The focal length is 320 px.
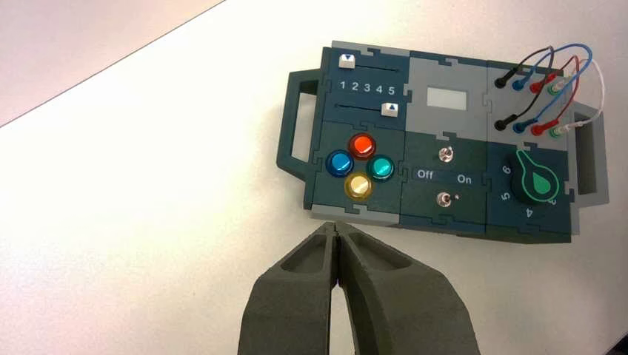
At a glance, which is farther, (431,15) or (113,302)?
(431,15)

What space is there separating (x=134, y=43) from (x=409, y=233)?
49.6cm

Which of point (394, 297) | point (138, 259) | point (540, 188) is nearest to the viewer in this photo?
point (394, 297)

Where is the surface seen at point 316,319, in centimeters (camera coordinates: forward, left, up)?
(7.0, -0.1, -3.1)

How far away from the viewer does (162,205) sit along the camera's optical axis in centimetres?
44.1

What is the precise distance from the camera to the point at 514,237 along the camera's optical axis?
0.36m

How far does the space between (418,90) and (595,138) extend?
0.731 feet

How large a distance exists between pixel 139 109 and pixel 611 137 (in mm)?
705

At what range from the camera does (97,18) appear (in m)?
0.49

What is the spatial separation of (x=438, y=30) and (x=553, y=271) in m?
0.40

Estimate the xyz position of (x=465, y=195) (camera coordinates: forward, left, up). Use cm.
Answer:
(36.8, -17.5, -1.9)

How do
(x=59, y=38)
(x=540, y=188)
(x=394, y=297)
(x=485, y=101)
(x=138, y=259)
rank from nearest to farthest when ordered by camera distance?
(x=394, y=297) → (x=540, y=188) → (x=485, y=101) → (x=138, y=259) → (x=59, y=38)

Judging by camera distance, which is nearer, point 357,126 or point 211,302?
point 357,126

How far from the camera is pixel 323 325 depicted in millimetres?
69

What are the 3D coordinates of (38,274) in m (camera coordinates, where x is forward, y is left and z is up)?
(0.419, 0.362, -0.127)

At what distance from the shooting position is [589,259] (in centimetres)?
44.3

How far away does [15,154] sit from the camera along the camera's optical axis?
449mm

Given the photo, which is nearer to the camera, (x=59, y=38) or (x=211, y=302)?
(x=211, y=302)

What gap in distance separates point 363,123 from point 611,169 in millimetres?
394

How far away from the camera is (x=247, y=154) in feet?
1.50

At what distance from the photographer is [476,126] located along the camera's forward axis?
385 millimetres

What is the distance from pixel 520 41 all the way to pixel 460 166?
293mm

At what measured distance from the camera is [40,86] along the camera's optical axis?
0.47 meters
